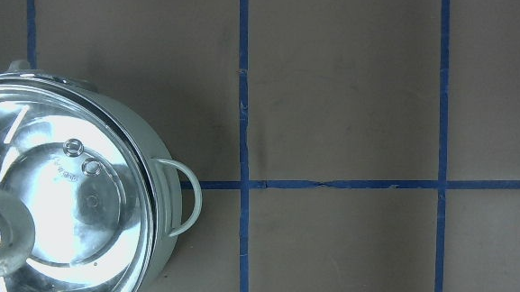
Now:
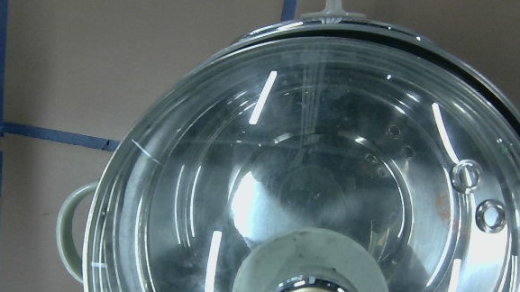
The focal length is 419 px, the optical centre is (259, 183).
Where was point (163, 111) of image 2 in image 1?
out of view
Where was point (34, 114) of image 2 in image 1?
out of view
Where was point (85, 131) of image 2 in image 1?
out of view
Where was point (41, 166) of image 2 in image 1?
out of view
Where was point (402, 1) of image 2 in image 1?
[105, 56]
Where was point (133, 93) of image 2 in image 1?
out of view
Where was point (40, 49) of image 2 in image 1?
out of view
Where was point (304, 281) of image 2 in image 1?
out of view
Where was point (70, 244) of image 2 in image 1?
out of view
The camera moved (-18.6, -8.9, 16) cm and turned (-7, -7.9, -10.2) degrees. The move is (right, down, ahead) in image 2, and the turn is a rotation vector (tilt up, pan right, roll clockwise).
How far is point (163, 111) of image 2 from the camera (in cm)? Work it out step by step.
Same point in image 1: out of view, so can't triangulate
Depth ≈ 21.7 cm
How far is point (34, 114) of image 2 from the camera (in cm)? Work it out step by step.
Same point in image 1: out of view, so can't triangulate
Depth ≈ 37.1 cm
